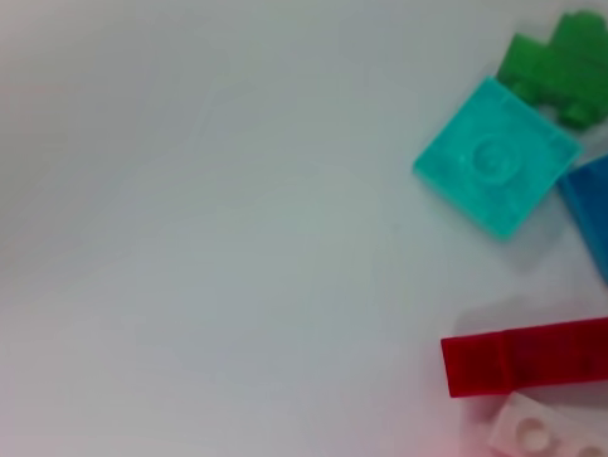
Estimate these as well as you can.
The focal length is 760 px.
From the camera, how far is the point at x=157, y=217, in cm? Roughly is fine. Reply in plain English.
The range from the camera to the point at x=157, y=217 is 21 centimetres.
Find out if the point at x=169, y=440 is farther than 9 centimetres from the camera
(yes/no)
yes
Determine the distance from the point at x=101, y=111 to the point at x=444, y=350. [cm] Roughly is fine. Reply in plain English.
Taking depth into account, the point at x=101, y=111 and the point at x=444, y=350 are 12 centimetres apart.
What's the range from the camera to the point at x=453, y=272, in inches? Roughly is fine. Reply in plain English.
Relative to the camera, the point at x=453, y=272 sits at a depth of 8 inches.
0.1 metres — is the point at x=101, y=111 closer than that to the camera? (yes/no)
no
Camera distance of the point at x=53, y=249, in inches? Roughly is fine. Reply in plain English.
Along the camera's viewing axis, the point at x=53, y=249 is 9 inches out.
